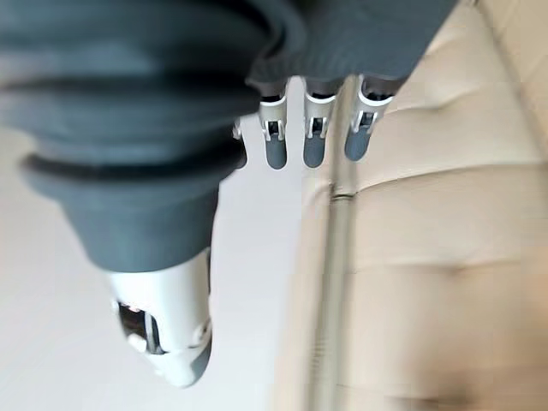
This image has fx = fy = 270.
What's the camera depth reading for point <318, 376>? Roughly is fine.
Approximately 464 mm
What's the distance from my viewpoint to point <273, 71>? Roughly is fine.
Approximately 70 mm
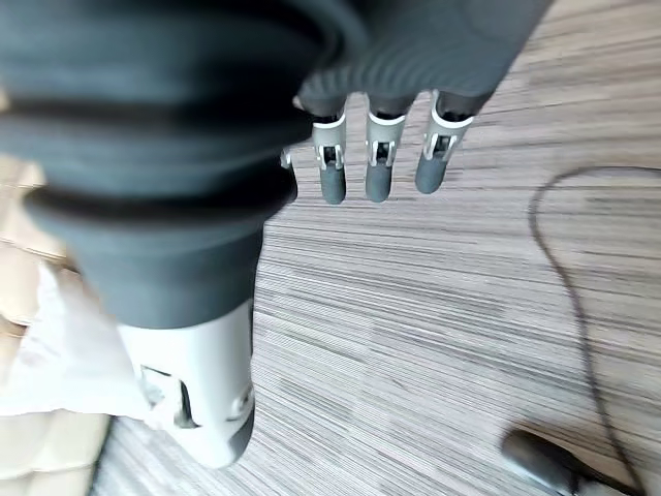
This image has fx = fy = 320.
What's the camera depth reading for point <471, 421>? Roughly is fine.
Approximately 575 mm
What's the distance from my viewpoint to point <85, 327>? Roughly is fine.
Approximately 881 mm
